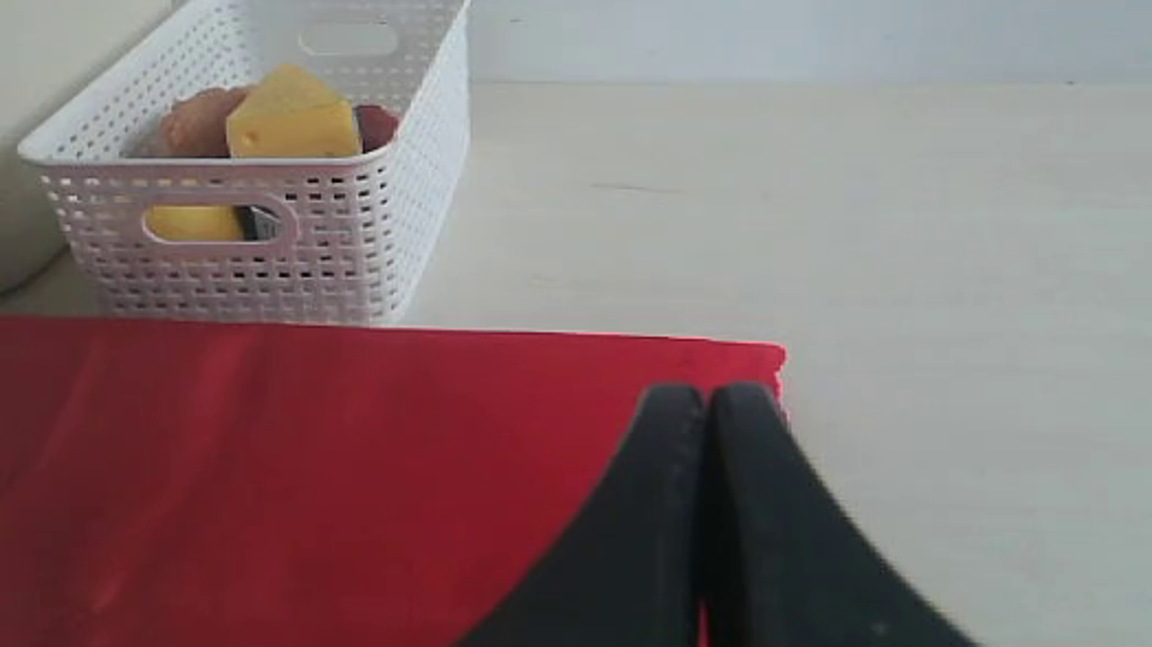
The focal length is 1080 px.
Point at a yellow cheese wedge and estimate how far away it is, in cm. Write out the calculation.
Location: (291, 115)
Edges: (234, 111), (352, 111)
Apparent size = 352 - 234 = 118 px
Actual size ≈ 4.9 cm
Distance from the camera = focal length · actual size / apparent size = 1080 · 4.9 / 118 = 44.8 cm
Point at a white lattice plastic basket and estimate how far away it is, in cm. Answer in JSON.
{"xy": [344, 258], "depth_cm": 44.6}
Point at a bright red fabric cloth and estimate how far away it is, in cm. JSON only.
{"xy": [260, 518], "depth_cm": 36.5}
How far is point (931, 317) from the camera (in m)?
0.481
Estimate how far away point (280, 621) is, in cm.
33.0
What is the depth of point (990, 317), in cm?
48.1
